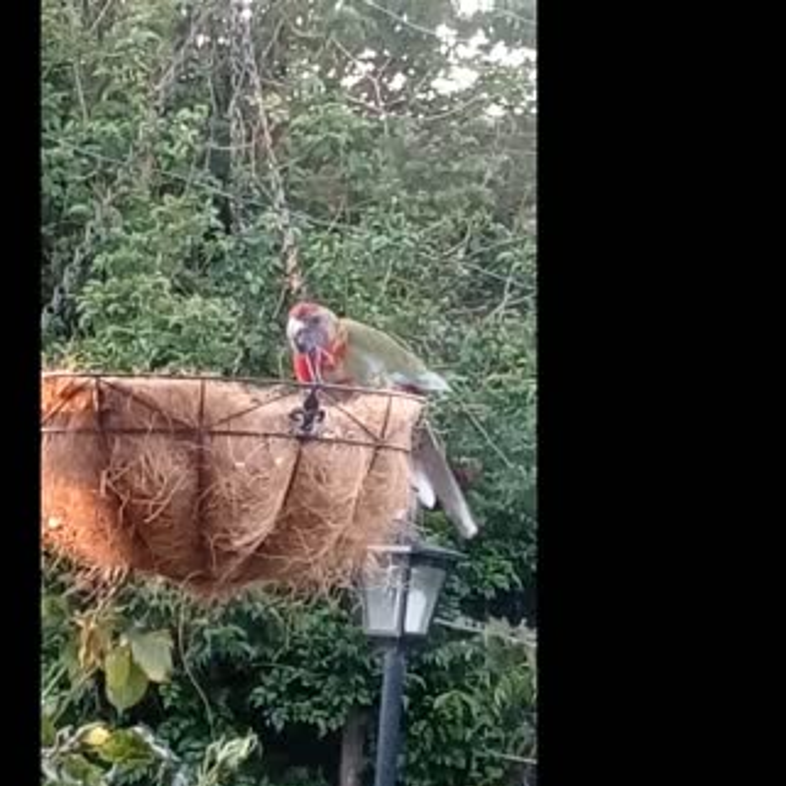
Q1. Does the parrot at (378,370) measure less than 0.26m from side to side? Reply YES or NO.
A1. YES.

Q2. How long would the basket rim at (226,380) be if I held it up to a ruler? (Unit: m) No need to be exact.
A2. 0.3m.

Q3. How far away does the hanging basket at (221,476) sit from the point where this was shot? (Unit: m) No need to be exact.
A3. 2.4m.

